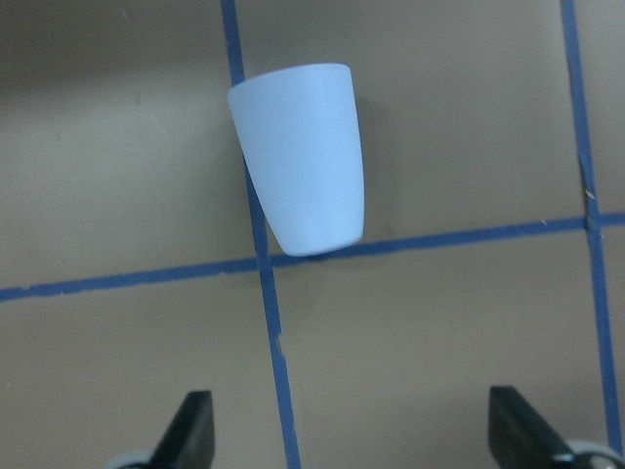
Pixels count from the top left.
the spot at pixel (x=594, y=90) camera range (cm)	32.7
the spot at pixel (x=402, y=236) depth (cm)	33.0
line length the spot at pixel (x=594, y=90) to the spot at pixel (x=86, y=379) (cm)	42.5
